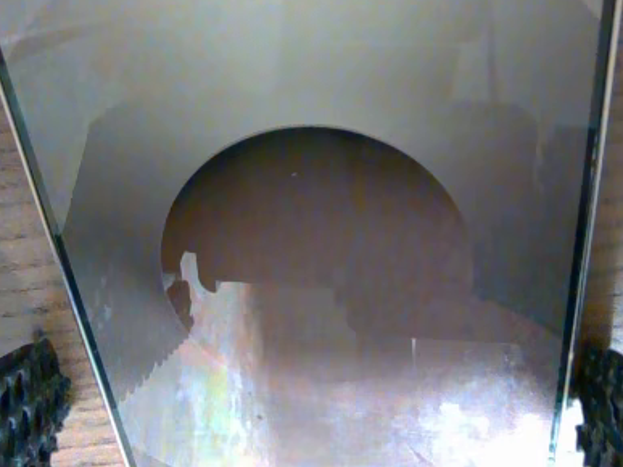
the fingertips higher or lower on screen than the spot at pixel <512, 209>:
lower
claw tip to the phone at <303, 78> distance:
56 millimeters
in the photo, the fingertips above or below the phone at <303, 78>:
below
